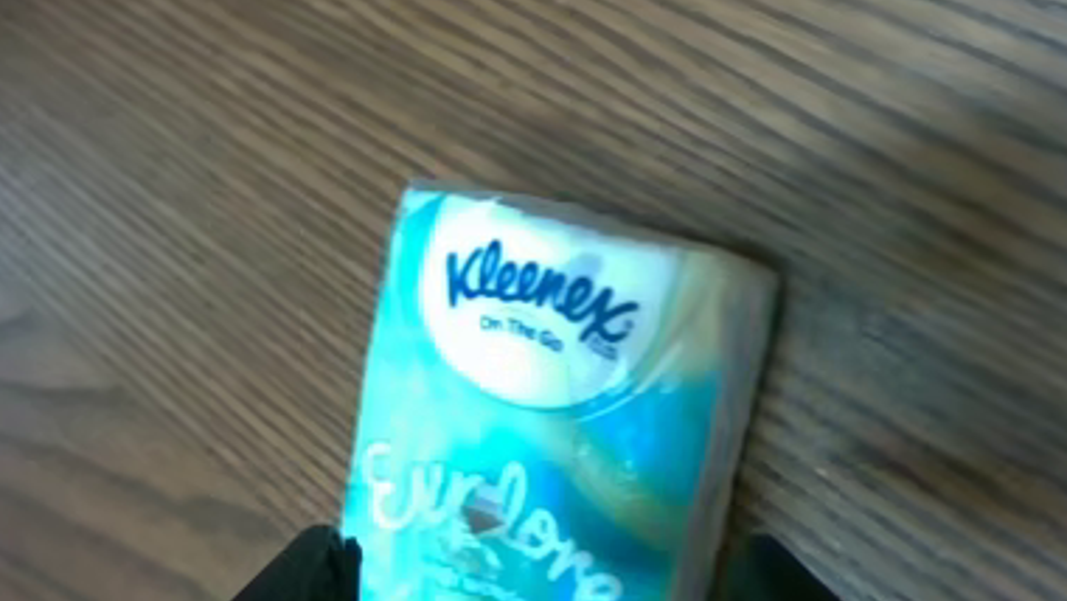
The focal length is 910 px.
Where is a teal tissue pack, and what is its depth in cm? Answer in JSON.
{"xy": [574, 327], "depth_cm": 11.6}
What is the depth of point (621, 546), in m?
0.113
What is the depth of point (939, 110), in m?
0.124
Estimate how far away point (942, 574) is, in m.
0.123
